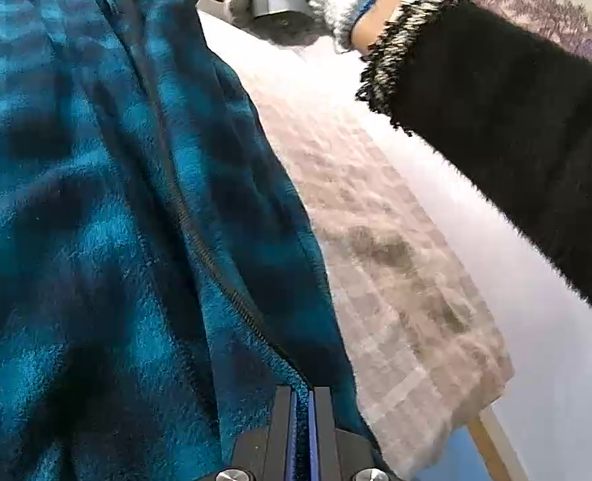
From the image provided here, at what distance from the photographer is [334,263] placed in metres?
0.313

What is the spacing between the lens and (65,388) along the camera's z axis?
0.350ft

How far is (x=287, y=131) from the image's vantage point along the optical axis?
43.9cm

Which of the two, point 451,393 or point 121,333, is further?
point 451,393

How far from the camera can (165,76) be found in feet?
0.581

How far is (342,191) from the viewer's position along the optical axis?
0.421 meters

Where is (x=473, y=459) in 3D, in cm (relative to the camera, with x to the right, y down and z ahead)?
(44.8, 53.2, 85.7)

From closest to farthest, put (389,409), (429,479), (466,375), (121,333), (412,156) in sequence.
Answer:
(121,333) → (389,409) → (466,375) → (429,479) → (412,156)

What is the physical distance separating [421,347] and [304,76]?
491 millimetres

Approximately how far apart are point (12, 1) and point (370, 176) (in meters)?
0.443

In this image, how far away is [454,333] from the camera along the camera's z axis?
37.9 centimetres

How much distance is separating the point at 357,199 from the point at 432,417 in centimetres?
23.7

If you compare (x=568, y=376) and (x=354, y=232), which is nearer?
(x=354, y=232)

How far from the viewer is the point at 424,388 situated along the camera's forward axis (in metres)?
0.280

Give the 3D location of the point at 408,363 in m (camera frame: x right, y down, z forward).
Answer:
(0.084, 0.090, 0.289)

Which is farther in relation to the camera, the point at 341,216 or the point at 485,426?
the point at 485,426

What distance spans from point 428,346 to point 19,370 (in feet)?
0.986

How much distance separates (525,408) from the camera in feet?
2.895

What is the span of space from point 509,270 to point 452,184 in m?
0.261

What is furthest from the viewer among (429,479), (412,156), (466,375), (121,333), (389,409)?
(412,156)

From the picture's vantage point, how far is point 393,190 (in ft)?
1.757

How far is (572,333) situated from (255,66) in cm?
88.6

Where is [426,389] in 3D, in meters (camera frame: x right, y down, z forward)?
(0.097, 0.108, 0.280)
